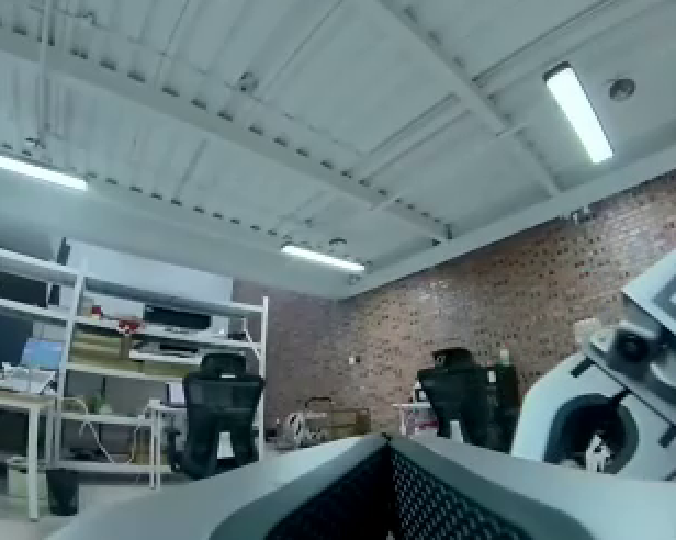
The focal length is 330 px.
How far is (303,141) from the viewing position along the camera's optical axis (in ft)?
9.364

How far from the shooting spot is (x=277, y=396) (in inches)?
235.77

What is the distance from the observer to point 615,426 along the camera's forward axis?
132mm

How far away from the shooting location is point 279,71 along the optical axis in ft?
7.075

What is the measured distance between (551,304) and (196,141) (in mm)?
3847

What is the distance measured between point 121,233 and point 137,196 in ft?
2.440

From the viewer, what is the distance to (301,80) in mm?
2229

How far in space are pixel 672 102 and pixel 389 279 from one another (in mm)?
4093

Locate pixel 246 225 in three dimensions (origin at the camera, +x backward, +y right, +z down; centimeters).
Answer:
(-420.0, -116.0, -56.6)

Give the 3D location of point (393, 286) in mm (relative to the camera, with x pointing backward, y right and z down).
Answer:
(-4913, 833, 249)

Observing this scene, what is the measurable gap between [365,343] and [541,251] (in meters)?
2.921

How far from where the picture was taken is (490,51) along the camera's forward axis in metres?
1.867

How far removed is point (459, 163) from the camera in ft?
9.928

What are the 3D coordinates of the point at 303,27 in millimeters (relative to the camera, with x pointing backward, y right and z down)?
(-1828, -260, -1514)

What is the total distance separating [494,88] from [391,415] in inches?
161.17

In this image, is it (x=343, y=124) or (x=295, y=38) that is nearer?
(x=295, y=38)

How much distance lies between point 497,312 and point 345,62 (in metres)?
3.033

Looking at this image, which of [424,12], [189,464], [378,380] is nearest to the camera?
[424,12]

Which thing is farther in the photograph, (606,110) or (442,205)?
(442,205)

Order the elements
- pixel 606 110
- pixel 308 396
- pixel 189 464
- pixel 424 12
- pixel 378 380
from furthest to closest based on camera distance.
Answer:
pixel 308 396
pixel 378 380
pixel 606 110
pixel 189 464
pixel 424 12

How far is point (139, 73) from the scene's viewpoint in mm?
2094

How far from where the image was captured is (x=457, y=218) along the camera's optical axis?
4072 millimetres

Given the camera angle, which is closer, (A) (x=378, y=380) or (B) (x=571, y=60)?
(B) (x=571, y=60)
